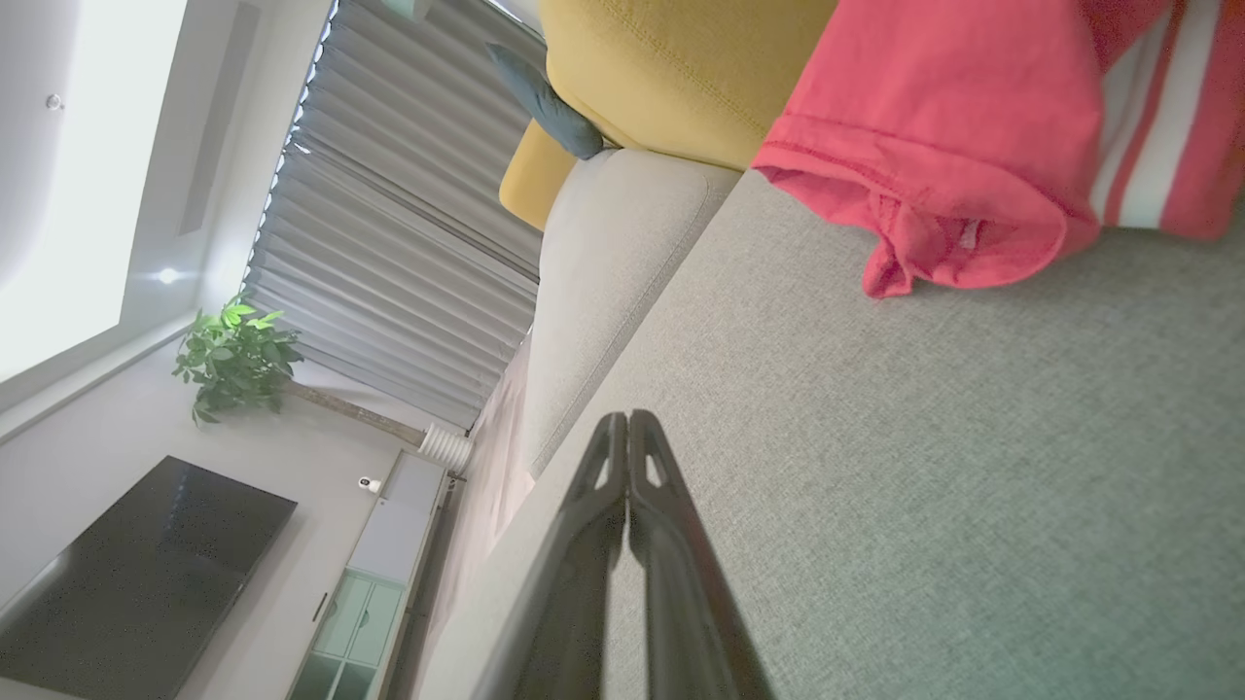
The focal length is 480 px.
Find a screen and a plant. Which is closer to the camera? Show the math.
Screen: pixel (136, 574), depth ≈ 204.3 cm
Plant: pixel (228, 355), depth ≈ 293.8 cm
Comparison: 204.3 < 293.8
Closer to the camera: screen
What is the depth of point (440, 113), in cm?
326.8
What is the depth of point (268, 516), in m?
2.62
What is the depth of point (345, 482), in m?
3.17
